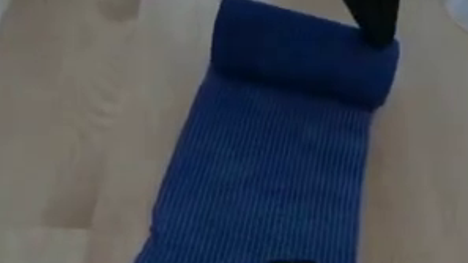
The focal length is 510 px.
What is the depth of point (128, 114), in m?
0.292
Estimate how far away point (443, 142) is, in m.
0.291
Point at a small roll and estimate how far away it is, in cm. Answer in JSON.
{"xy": [287, 49], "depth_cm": 28.5}
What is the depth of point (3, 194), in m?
0.257
